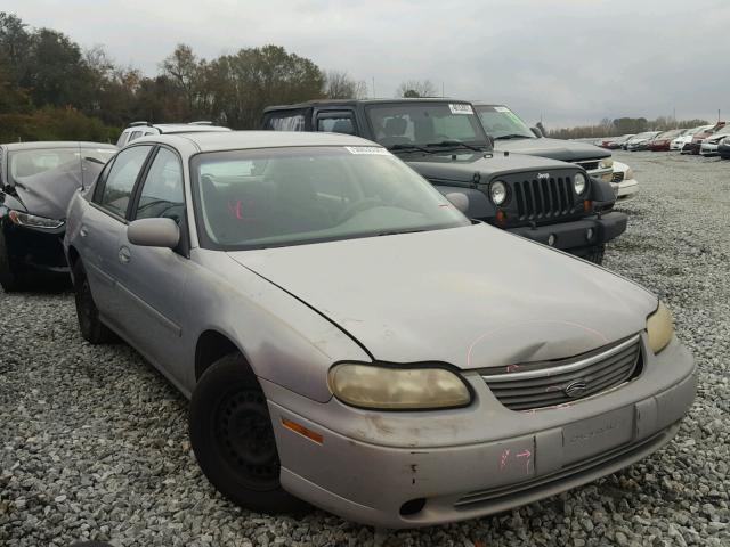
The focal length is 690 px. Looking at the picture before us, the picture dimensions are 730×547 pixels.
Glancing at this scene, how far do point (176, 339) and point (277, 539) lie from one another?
3.68 ft

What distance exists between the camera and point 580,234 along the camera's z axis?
6.15 meters

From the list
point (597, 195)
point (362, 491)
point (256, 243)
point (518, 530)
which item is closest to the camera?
point (362, 491)

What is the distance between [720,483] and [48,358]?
4.21m

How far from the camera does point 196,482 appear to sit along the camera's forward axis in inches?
121

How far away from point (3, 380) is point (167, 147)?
1.89 metres

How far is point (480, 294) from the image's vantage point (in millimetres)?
2676

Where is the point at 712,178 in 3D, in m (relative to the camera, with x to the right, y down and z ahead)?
(10.28, -2.82, 20.30)

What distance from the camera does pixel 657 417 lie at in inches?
102

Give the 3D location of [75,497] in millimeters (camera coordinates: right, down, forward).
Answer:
(-1252, 970, 2971)

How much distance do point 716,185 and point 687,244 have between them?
10.2 meters

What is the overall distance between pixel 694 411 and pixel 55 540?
318 centimetres

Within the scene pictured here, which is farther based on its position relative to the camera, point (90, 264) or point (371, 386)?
point (90, 264)

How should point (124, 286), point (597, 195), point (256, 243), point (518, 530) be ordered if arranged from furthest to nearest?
point (597, 195), point (124, 286), point (256, 243), point (518, 530)

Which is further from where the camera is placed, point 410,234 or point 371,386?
point 410,234

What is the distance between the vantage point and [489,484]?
222cm

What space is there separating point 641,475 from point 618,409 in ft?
2.67

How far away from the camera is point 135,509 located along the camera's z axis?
2.88 metres

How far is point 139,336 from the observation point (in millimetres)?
3902

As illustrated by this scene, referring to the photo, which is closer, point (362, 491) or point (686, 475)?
point (362, 491)

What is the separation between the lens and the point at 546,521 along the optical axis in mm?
2754

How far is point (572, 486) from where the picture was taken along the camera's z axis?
2.40 meters

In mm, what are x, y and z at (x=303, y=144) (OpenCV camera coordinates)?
(-352, -747, 3961)
